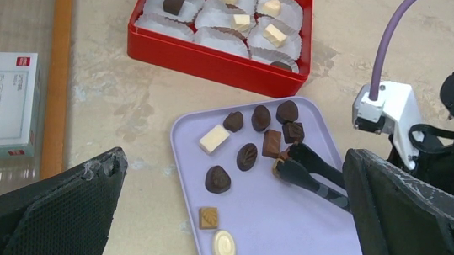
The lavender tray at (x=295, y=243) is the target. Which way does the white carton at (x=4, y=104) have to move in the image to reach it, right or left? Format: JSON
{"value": "right"}
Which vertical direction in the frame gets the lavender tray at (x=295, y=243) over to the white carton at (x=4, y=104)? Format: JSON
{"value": "up"}
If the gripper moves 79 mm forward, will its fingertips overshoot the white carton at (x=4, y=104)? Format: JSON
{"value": false}
